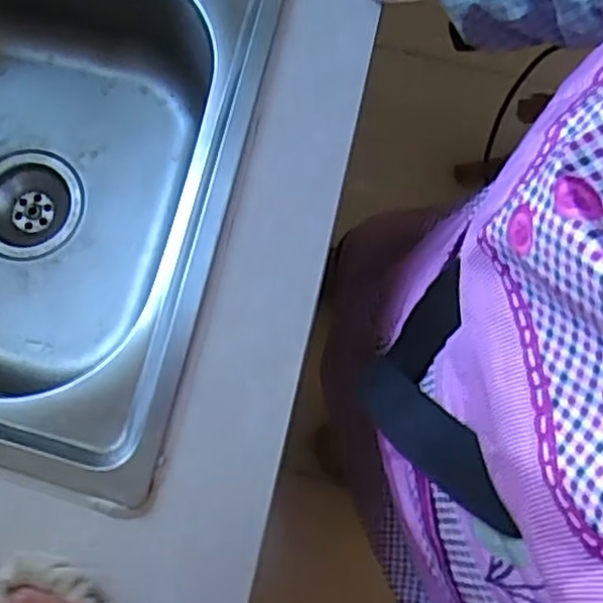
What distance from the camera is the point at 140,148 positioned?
26.13 inches

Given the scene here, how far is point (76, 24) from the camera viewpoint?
0.619m

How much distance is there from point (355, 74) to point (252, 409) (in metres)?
0.251

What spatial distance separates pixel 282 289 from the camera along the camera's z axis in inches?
19.29

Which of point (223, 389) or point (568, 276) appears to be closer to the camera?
point (568, 276)

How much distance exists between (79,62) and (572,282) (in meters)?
0.556

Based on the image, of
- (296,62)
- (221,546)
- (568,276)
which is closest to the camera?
(568,276)

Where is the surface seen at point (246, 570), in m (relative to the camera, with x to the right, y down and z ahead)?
(-0.037, 0.158, 0.457)

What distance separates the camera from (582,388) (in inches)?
9.89

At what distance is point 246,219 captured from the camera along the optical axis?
1.616ft

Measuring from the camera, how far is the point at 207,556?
454 millimetres

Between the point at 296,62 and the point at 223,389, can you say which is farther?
the point at 296,62

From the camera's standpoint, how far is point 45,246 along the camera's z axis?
0.646 m

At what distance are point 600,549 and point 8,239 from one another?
0.560m

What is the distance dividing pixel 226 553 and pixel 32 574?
0.116m

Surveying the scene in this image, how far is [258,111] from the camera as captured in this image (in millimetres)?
511

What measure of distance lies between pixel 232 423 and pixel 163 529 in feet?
0.248

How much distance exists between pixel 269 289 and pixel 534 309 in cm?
24.0

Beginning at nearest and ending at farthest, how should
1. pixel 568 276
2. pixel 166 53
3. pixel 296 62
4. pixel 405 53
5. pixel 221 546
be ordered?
pixel 568 276 → pixel 221 546 → pixel 296 62 → pixel 166 53 → pixel 405 53

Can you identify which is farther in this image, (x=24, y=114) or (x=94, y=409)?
(x=24, y=114)

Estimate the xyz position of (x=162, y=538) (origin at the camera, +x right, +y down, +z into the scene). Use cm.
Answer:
(-8.7, 14.2, 45.1)

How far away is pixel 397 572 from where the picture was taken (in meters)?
0.607

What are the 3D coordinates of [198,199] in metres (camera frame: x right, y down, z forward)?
(-0.075, -0.074, 0.506)
